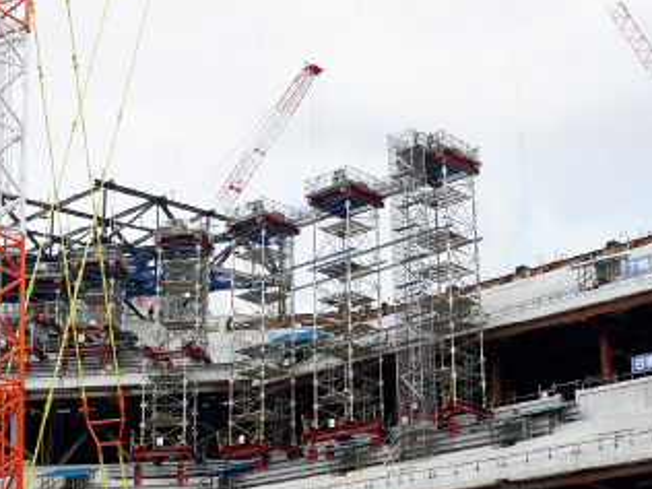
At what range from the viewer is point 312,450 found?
75.6 m

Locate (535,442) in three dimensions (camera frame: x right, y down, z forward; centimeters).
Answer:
(1014, 961, 6079)

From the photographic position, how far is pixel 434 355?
239 ft

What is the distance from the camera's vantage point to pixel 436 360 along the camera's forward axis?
7473cm

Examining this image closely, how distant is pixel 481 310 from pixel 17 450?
3181cm

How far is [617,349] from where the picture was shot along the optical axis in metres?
75.8

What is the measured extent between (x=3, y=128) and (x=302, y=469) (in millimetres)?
29010

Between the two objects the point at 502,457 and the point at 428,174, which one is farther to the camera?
the point at 428,174

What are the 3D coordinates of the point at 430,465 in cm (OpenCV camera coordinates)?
(523, 1110, 6290)

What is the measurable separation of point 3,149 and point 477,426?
96.7ft

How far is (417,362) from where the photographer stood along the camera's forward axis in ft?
237

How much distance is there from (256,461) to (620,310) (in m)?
24.6

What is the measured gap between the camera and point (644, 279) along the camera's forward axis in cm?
6632

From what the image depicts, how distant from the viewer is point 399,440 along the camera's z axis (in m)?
70.6

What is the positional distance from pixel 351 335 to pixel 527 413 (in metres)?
15.1

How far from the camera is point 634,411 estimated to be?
60.3m

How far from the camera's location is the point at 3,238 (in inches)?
2126

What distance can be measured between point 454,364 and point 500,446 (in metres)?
9.00

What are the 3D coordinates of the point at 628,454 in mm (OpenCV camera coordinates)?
(12638, 8814, 52539)
